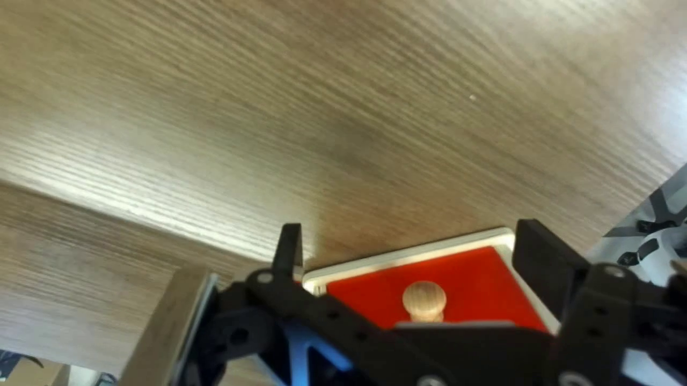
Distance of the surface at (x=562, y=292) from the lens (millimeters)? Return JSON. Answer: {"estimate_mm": 129}
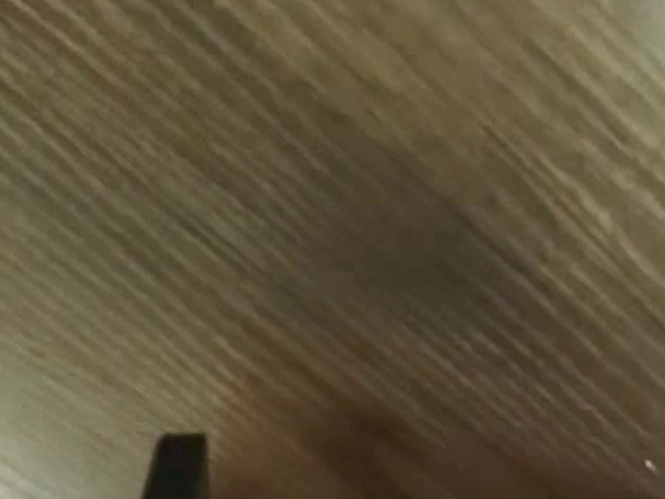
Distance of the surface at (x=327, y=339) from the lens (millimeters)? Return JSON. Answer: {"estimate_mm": 231}
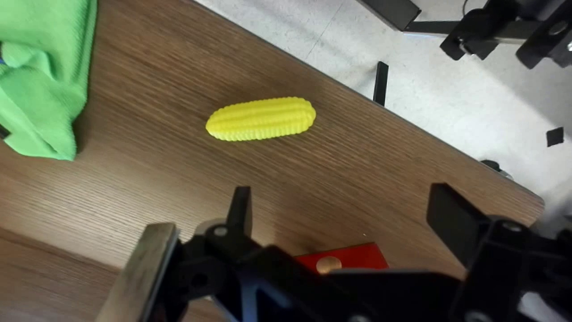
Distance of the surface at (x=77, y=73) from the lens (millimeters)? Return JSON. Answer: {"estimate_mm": 293}
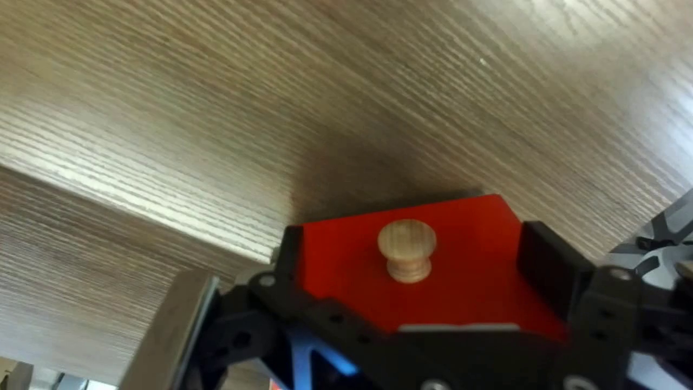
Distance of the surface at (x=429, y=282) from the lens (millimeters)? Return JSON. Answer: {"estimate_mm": 160}
